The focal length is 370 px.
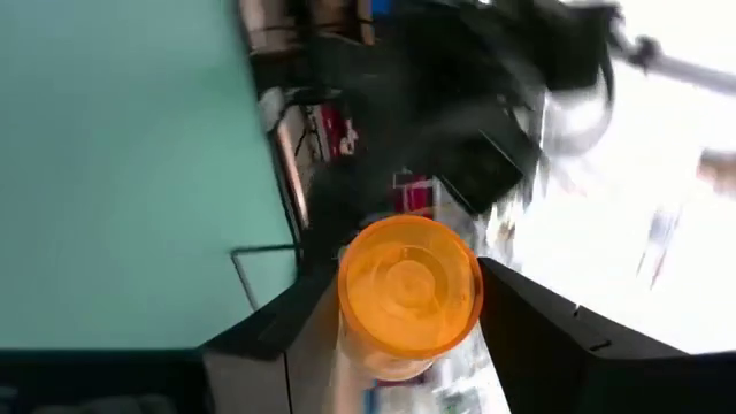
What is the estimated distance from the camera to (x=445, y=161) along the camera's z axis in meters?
0.219

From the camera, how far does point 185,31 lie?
1.326ft

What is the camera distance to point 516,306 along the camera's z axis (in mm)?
79

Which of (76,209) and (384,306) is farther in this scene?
(76,209)

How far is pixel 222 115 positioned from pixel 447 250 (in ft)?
1.460

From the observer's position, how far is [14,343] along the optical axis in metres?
0.197

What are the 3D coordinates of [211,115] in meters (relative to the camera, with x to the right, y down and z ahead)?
(-0.189, -0.112, 0.442)

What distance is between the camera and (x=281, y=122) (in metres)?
0.615

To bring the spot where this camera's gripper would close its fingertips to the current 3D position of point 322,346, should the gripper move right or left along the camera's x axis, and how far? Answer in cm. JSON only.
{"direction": "left", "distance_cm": 2.1}

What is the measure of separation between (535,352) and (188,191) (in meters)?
0.378

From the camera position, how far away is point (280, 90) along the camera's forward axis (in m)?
0.572

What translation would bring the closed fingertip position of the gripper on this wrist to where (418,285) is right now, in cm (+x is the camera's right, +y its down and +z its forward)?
(0.2, 0.2, -1.0)

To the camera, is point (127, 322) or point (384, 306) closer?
point (384, 306)

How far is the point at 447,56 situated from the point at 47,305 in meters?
0.268

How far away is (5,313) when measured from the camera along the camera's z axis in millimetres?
194

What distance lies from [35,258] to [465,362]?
42.3 centimetres

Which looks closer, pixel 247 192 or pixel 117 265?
pixel 117 265

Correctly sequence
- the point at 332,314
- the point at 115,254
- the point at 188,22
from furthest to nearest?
the point at 188,22 > the point at 115,254 > the point at 332,314

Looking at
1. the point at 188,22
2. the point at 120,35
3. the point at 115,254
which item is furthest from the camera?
the point at 188,22

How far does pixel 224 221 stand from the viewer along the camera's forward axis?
0.449 metres

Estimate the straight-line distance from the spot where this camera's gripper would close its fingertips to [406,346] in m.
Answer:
0.022

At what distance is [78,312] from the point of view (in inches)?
9.33

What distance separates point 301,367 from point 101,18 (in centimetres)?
34.1

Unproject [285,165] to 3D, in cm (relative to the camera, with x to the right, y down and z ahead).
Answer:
(-15.0, -8.0, 67.0)

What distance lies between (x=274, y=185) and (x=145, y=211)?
33.2 cm

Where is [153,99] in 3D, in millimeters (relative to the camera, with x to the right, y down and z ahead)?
(-197, -101, 338)

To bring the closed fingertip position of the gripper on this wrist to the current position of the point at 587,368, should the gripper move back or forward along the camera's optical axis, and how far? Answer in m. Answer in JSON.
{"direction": "back", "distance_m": 0.052}
